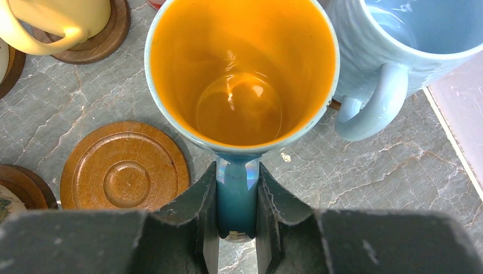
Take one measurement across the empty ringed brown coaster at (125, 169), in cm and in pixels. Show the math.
True size: about 10.4 cm
Edges: (65, 164), (187, 167)
Size in pixels = sqrt((187 - 65)^2 + (167 - 164)^2) = 122 px
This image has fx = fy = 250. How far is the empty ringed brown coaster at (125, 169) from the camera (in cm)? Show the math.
Distance from the camera = focal length * true size / size in pixels = 250 * 10.4 / 122 = 21.3 cm
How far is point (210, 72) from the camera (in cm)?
15.4
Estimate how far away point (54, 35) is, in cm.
22.6
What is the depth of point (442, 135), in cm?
22.9
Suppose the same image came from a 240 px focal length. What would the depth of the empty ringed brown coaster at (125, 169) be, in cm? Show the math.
Distance from the camera = focal length * true size / size in pixels = 240 * 10.4 / 122 = 20.5 cm
